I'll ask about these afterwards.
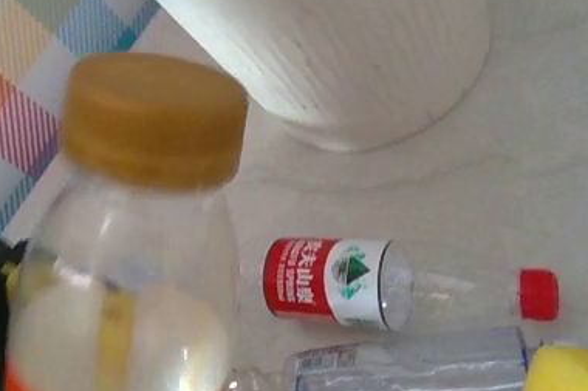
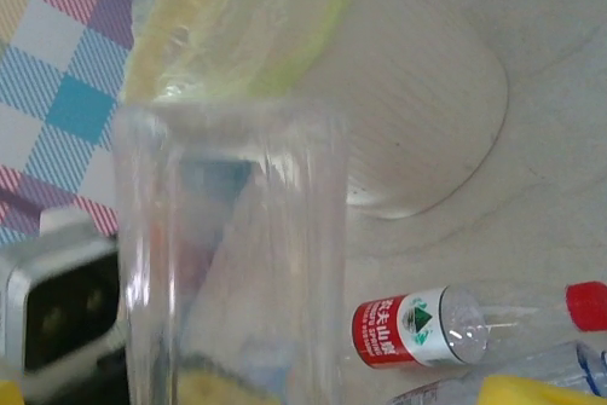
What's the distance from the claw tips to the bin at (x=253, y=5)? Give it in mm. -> Approx. 266 millimeters.
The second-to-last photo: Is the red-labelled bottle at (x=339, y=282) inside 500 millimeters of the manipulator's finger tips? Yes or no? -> Yes.
